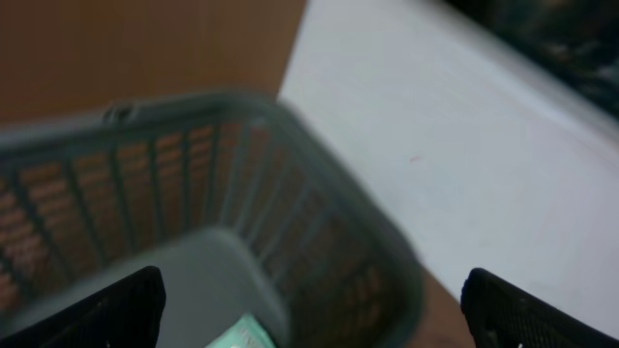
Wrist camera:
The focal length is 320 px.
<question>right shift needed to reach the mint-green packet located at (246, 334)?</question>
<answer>no</answer>
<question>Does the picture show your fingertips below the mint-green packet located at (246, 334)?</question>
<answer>no</answer>
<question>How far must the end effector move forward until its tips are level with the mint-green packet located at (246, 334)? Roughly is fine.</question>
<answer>around 20 cm</answer>
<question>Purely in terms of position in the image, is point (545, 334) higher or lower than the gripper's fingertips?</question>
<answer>lower</answer>
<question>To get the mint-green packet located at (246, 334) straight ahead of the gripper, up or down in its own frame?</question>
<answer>down</answer>
